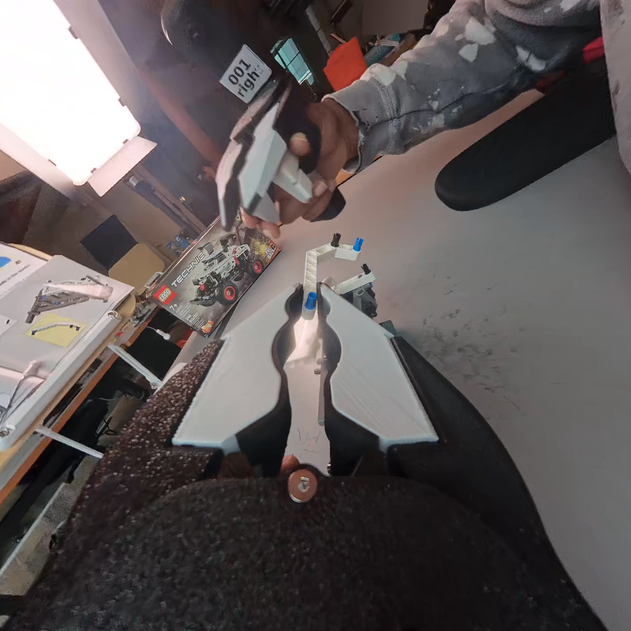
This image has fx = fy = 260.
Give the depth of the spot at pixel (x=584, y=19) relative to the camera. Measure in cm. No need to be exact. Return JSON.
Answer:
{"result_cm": 25}
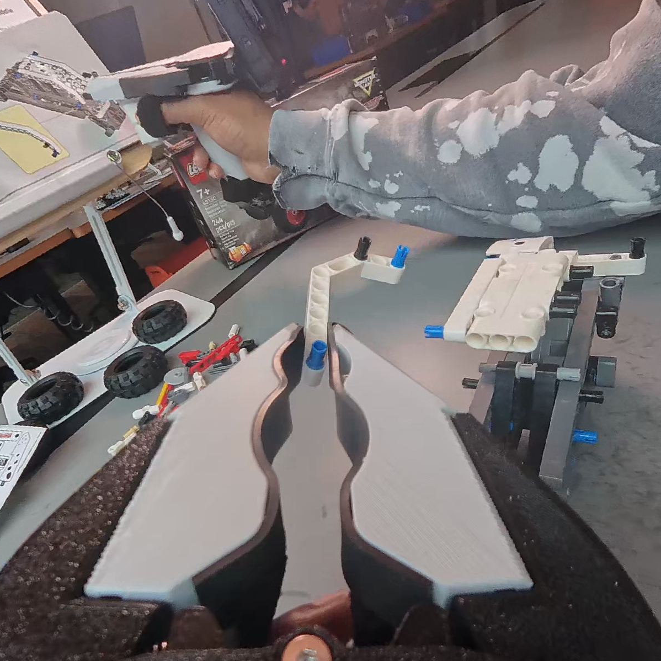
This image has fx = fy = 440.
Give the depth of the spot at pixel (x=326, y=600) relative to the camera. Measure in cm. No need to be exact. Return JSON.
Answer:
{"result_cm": 18}
